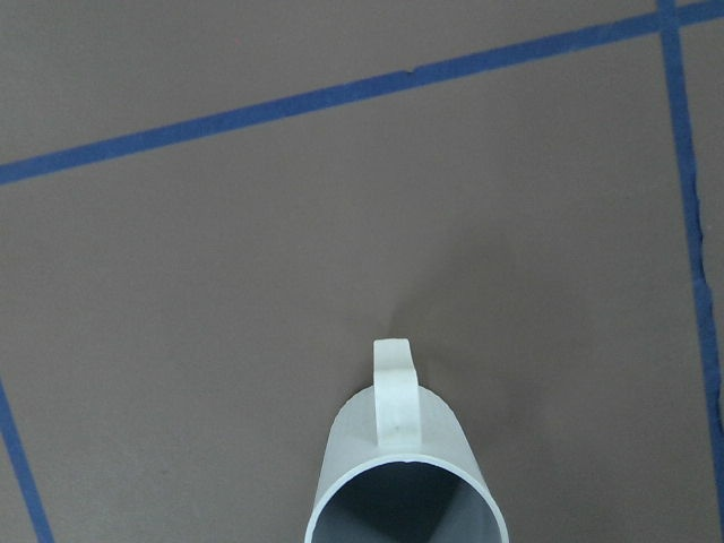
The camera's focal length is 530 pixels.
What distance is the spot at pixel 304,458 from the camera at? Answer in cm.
30.4
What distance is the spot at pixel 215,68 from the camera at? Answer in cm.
27.4
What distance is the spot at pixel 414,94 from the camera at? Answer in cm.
27.4
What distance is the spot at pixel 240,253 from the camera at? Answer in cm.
28.8
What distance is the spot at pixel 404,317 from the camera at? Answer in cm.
29.1
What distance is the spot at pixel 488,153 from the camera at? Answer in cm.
27.8
